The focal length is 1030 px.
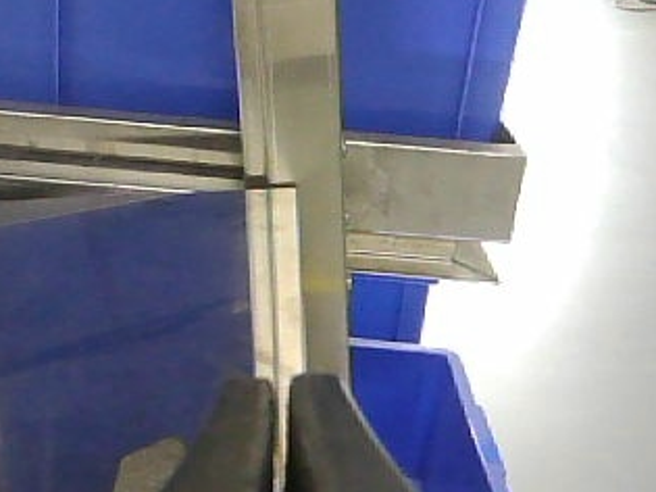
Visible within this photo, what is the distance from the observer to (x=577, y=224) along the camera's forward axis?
266.3 cm

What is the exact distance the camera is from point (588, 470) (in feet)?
5.92

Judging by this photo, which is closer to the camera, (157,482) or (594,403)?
(157,482)

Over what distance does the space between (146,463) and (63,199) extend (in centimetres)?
31.9

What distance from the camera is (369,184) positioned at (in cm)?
74.4

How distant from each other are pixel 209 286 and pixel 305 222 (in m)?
0.14

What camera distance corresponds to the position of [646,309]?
7.471 ft

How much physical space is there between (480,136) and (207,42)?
0.21 meters

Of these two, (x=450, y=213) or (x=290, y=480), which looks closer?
(x=290, y=480)

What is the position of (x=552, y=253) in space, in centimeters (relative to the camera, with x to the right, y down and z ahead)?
(54.3, 1.7, 252.7)

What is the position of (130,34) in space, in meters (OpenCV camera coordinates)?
(-0.138, -0.148, 0.712)

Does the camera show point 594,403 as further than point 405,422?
Yes

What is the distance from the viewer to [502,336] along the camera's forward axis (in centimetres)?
219.5

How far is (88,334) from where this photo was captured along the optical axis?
500mm

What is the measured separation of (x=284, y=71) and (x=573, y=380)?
1.54 meters

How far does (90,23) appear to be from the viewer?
709 mm

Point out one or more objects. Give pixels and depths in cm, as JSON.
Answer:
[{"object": "small blue bin", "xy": [436, 438], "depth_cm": 135.1}]

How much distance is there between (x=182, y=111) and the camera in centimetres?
73.6
